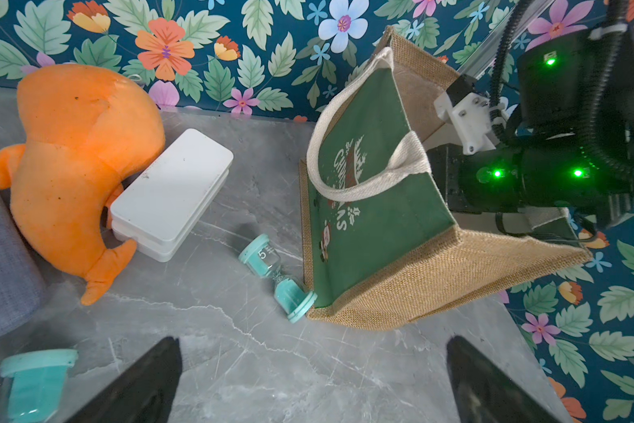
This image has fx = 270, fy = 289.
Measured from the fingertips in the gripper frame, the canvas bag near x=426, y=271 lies 102 mm to the right, 86 mm down and 134 mm forward.
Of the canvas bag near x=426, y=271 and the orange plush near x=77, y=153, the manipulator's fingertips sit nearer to the canvas bag.
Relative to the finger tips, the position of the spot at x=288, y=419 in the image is lower.
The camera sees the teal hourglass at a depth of 335 mm.
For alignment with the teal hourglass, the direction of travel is left.
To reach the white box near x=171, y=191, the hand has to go left.
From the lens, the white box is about 292 mm away.
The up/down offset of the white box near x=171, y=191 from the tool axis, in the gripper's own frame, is 41 mm down.
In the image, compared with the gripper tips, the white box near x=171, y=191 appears higher.
